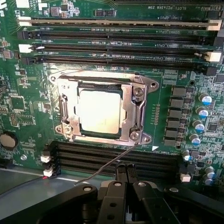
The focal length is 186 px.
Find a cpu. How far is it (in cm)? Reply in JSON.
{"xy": [100, 112], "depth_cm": 17.4}
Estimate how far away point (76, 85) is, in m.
0.169
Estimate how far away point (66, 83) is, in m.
0.171
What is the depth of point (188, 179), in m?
0.177
